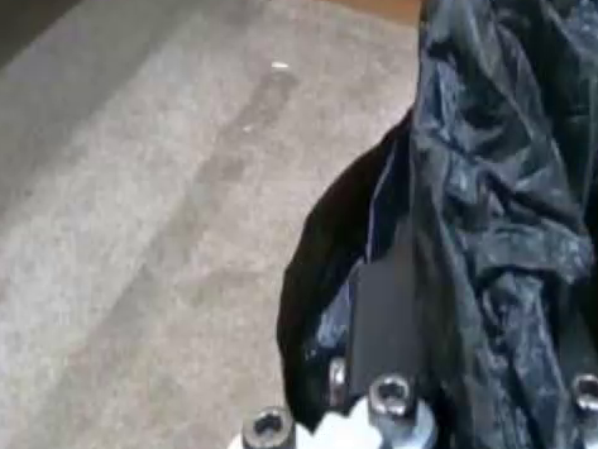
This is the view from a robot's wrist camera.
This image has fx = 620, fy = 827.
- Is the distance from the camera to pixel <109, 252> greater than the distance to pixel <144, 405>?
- yes
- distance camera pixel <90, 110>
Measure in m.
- Depth: 0.823 m.
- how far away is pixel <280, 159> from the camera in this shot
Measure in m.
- 0.778 m from the camera.
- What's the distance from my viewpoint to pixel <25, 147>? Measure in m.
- About 0.772 m from the camera.
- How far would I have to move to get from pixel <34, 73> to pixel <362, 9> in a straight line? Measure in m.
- Just about 0.488 m.
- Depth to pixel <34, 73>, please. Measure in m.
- Approximately 0.863 m.
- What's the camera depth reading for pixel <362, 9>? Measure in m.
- It's about 1.028 m away.
